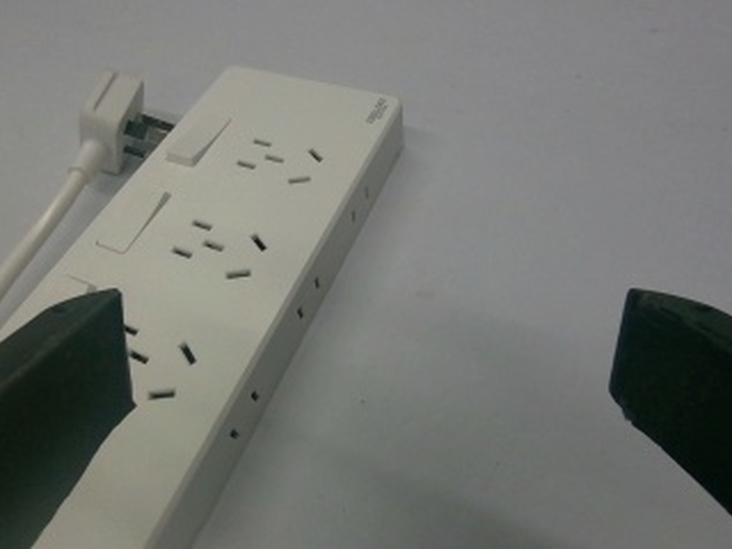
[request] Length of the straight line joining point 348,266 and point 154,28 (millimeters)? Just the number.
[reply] 216
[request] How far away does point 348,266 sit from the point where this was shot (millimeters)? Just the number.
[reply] 188
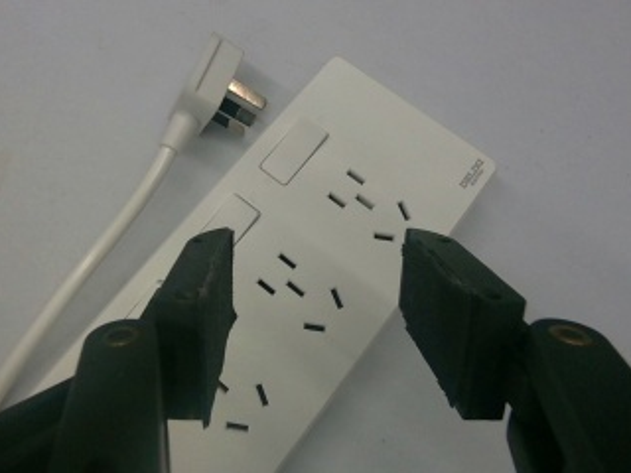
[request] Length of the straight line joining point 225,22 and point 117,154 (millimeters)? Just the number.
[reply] 89
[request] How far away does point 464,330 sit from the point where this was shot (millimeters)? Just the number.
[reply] 75
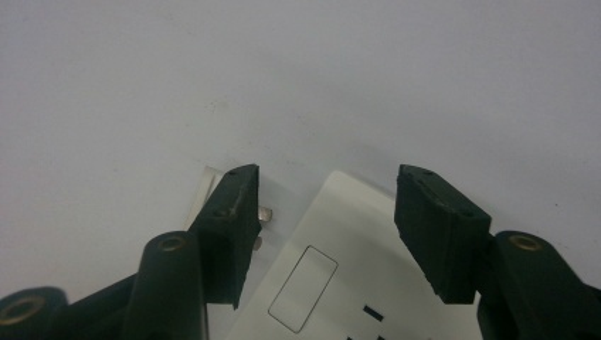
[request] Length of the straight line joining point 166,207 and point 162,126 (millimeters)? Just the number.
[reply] 47
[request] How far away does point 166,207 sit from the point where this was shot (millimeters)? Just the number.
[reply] 158
